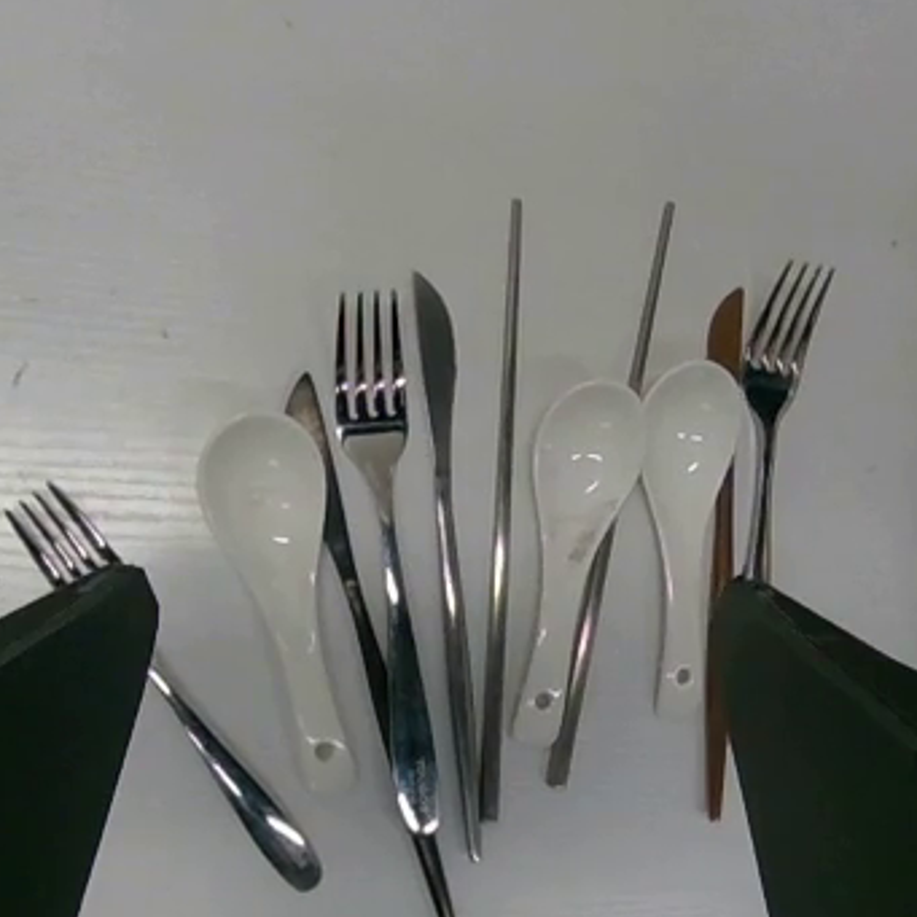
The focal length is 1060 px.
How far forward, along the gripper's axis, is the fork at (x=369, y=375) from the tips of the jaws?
The fork at (x=369, y=375): 0.190 metres.
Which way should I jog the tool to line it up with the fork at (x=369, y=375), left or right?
Left, judging by the image.
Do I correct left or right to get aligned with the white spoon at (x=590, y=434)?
I'd say right.
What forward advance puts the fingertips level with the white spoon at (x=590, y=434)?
Around 0.177 metres to go.
